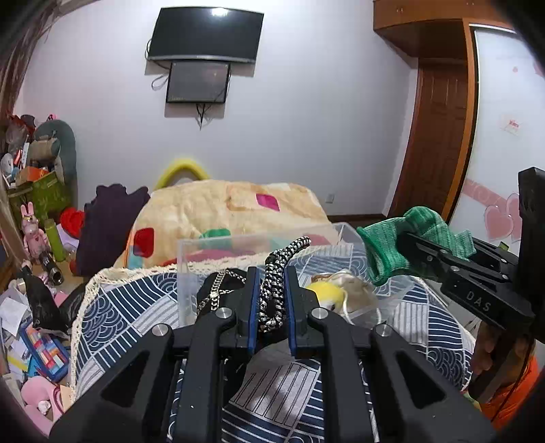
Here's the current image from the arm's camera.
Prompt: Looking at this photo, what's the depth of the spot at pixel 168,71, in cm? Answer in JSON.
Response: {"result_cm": 99.5}

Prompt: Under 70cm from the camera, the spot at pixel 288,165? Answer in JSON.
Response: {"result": false}

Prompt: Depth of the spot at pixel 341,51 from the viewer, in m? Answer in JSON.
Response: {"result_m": 1.258}

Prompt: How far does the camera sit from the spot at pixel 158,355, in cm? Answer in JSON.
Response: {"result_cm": 5.2}

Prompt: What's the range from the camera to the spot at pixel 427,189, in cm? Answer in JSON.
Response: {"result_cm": 166.6}

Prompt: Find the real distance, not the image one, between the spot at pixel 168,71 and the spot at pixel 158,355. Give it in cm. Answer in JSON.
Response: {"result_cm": 154.5}

